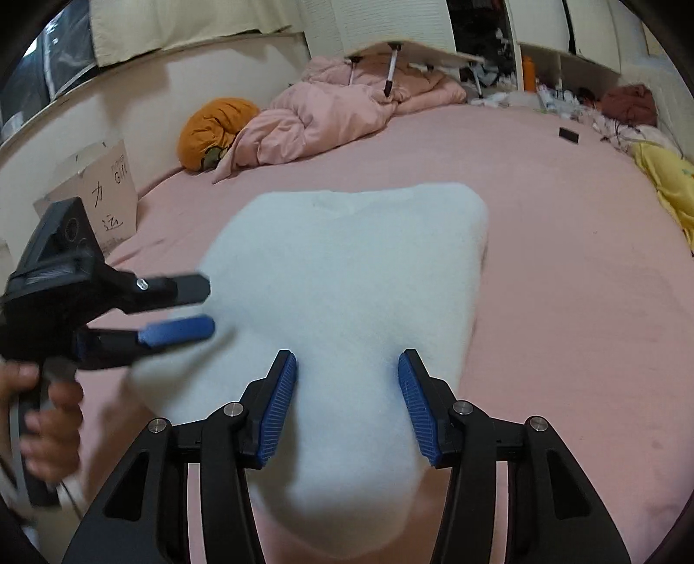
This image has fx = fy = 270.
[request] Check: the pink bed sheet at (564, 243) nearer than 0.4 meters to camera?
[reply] yes
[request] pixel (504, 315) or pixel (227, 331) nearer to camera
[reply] pixel (227, 331)
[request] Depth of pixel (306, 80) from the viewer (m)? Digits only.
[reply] 0.982
